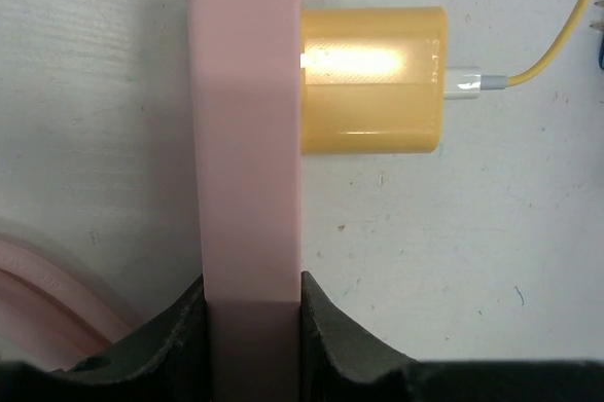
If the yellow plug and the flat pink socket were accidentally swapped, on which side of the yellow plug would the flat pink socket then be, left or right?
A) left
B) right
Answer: B
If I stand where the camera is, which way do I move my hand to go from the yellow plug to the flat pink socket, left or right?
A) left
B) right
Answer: A
